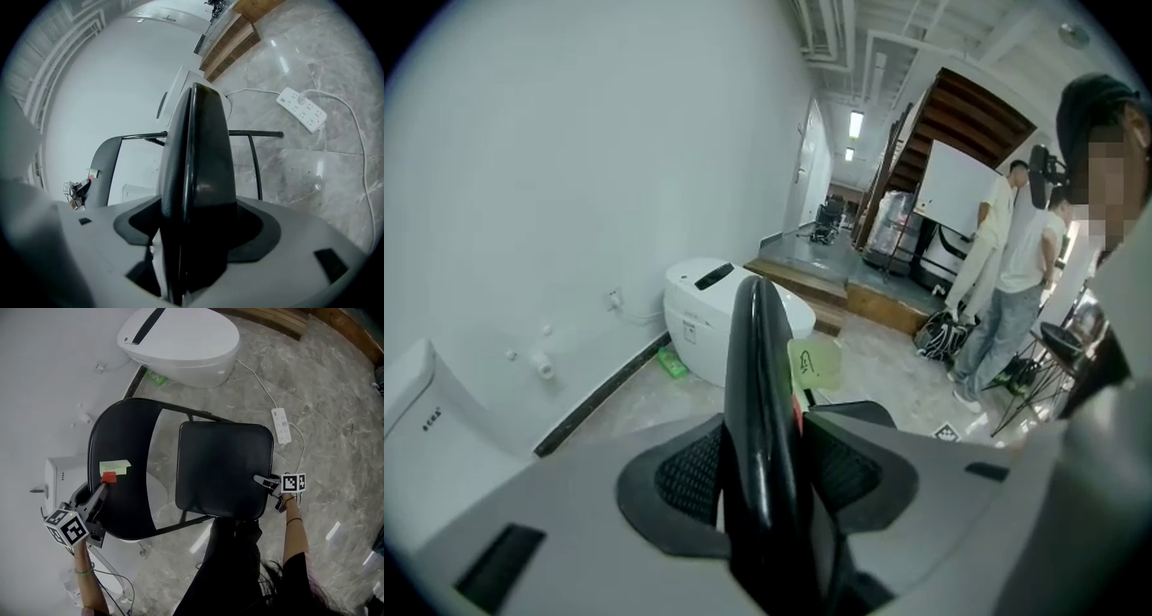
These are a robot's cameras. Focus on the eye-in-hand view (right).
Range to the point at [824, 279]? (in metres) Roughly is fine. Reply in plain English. The point at [824, 279] is at a depth of 1.97 m.
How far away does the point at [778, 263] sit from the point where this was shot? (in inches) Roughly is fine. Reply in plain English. Relative to the camera, the point at [778, 263] sits at a depth of 83 in.
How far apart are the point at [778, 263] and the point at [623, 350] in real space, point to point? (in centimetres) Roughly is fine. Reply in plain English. The Euclidean distance from the point at [778, 263] to the point at [623, 350] measures 169 cm.
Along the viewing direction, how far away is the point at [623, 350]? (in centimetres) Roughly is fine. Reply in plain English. Seen from the camera, the point at [623, 350] lies at a depth of 80 cm.
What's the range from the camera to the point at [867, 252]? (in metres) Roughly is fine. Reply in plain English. Relative to the camera, the point at [867, 252] sits at a depth of 2.64 m.
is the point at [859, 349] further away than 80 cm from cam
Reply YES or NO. YES.
